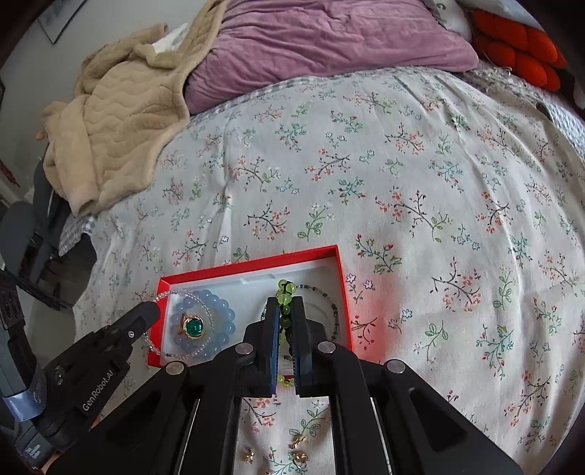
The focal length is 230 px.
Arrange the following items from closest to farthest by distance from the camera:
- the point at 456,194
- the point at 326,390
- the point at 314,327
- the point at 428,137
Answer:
the point at 326,390, the point at 314,327, the point at 456,194, the point at 428,137

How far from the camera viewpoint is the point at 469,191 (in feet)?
0.620

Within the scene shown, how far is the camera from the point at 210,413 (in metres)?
0.048

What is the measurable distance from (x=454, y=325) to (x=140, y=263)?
42.8 centimetres

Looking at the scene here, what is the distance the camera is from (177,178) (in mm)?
361

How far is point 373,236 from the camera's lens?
0.216 meters

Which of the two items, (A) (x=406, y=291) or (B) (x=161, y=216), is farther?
(B) (x=161, y=216)

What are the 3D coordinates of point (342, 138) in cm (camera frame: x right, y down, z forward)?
(7.8, -15.1, 28.1)

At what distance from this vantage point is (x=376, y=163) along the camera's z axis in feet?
0.832

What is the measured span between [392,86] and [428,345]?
15.01 inches

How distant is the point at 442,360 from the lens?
0.134 metres

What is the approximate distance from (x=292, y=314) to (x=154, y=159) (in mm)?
474

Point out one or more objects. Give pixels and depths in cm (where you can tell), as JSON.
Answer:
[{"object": "green-stone ring", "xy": [193, 327]}, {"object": "green bead bracelet", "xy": [286, 289]}, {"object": "beige blanket", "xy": [117, 110], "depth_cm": 48.2}, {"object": "red box", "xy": [252, 264], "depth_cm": 18.8}, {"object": "purple pillow", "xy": [322, 40]}, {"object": "light-blue bead bracelet", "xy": [223, 314]}]

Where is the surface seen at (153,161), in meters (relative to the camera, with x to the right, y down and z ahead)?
(-0.290, -0.185, 0.402)

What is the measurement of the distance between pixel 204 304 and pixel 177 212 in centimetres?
21.9

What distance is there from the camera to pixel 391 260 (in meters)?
0.196

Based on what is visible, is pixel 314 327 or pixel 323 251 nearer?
pixel 314 327

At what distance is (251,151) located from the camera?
32.0 cm
